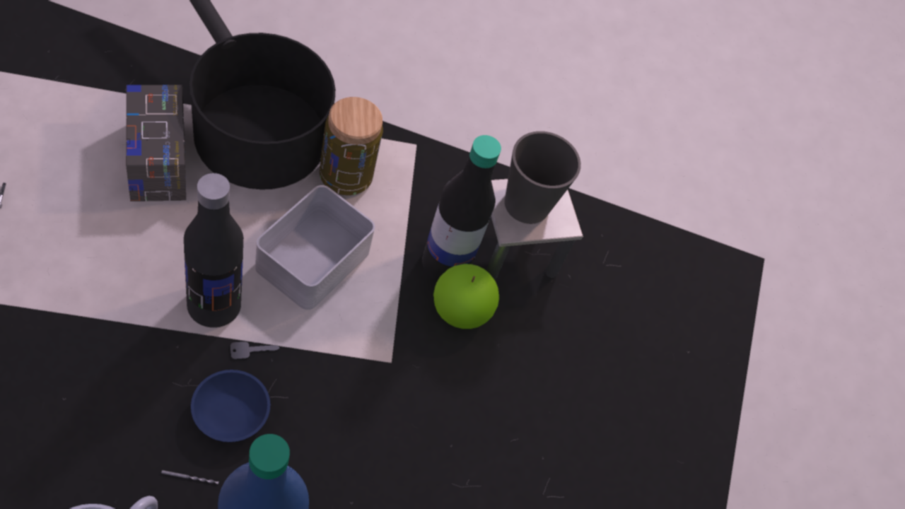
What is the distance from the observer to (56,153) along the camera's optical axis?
4.118 feet

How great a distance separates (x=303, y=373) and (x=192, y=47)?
1.441 m

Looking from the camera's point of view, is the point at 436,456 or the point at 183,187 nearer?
the point at 436,456

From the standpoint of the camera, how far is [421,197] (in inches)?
52.06

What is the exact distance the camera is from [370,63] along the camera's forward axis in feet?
8.132

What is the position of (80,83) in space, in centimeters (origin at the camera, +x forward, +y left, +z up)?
(131.7, 46.4, 21.4)

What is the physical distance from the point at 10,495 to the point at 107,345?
183 millimetres

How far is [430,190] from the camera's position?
1331 mm

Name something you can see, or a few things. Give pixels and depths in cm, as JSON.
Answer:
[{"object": "key", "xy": [246, 350], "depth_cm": 116.5}]

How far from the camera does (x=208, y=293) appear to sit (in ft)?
3.638

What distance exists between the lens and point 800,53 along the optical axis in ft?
9.114

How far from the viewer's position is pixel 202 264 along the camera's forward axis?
1.061 meters

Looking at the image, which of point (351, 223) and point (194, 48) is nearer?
point (351, 223)

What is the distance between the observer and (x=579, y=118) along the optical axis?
2.512 meters

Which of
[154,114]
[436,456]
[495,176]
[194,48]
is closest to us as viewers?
[436,456]

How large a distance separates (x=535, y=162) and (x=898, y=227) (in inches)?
64.23

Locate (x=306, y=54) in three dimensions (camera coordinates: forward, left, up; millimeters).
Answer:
(1297, 179, 246)

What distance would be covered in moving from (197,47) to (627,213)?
138.0 cm
